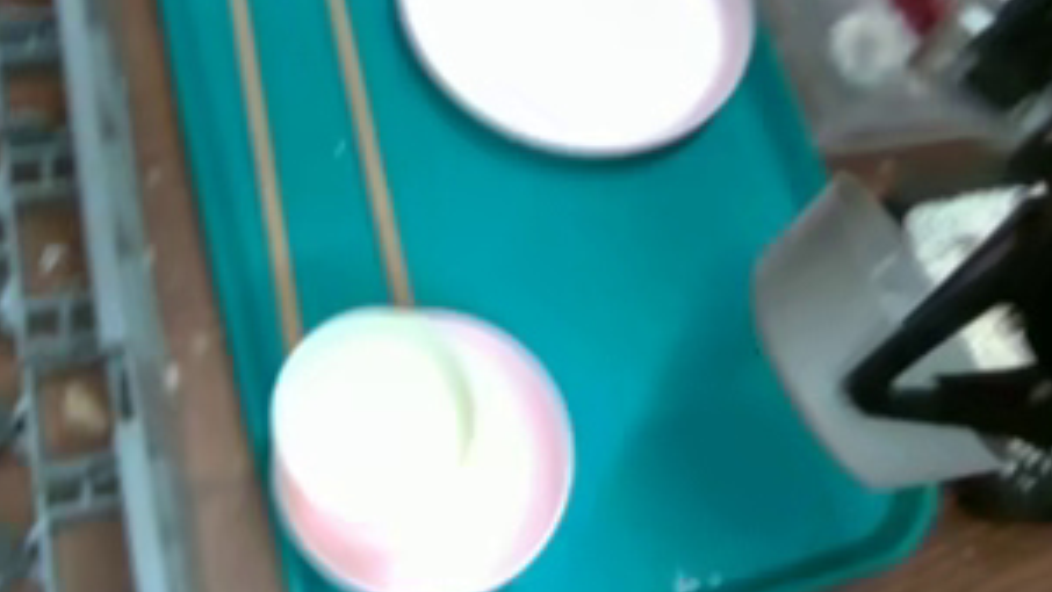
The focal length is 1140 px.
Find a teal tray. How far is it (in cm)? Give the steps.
Position in the image: (719, 524)
Edge pixels: (224, 325), (810, 146)
Size in the image = √((810 - 224)² + (325 - 146)²) = 613 px
Physical size ≈ 30.8 cm
Distance from the camera = focal length × physical size / size in the image = 1140 × 30.8 / 613 = 57.3 cm
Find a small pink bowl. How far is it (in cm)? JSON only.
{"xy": [503, 499], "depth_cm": 45.8}
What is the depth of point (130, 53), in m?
0.54
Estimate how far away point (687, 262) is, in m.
0.56
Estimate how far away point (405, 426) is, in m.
0.42
